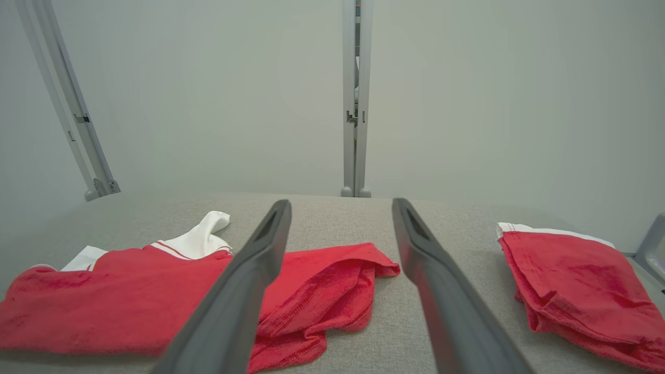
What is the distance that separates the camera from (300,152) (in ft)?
2.907

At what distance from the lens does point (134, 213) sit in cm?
49.7

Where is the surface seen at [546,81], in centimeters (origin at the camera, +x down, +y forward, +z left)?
(-28.8, 68.5, -59.1)

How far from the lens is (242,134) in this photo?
88.6 centimetres

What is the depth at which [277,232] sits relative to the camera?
3.63 inches

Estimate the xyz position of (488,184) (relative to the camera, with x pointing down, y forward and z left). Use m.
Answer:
(-0.004, 0.825, -0.507)

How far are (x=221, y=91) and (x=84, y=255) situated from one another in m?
0.635

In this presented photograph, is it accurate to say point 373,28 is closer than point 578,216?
Yes

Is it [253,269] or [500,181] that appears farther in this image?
[500,181]

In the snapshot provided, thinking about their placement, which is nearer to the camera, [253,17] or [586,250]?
[586,250]

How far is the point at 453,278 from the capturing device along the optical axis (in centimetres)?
7.1

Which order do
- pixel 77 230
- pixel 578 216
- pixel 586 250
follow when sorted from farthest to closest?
pixel 578 216 → pixel 77 230 → pixel 586 250

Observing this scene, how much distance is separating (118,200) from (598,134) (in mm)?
1280

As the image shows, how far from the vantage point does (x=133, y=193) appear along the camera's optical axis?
60.4 cm

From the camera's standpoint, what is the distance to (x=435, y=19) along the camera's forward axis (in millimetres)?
671

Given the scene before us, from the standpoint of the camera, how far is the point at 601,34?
2.029 feet

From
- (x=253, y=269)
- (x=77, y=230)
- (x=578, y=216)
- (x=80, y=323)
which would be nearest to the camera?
(x=253, y=269)

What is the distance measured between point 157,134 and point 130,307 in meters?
0.872

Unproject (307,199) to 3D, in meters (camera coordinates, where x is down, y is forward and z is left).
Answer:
(0.029, 0.543, 0.052)

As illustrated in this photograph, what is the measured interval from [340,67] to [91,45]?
84.8 centimetres

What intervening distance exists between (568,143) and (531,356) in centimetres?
77.2

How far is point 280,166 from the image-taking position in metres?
0.917

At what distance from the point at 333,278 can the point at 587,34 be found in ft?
2.945
